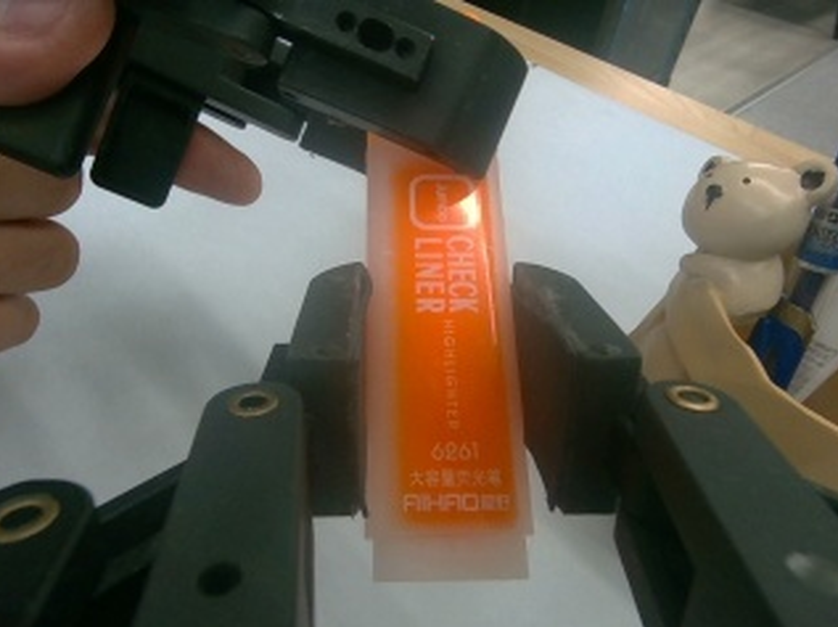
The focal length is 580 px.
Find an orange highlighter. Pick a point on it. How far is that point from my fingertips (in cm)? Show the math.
Where the fingertips would meet: pixel (443, 350), depth ≈ 11.2 cm
Orange highlighter: pixel (448, 469), depth ≈ 8.4 cm
Forward = object depth − fingertip depth = 8.4 − 11.2 = -2.8 cm
Right of the fingertips ≈ -0.2 cm
Down from the fingertips ≈ 1.6 cm
Distance = √(forward² + right² + down²) = √((-2.8)² + (-0.2)² + 1.6²) = 3.2 cm
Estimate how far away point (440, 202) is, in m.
0.094
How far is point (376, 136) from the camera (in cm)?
9.9
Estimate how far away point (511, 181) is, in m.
0.311
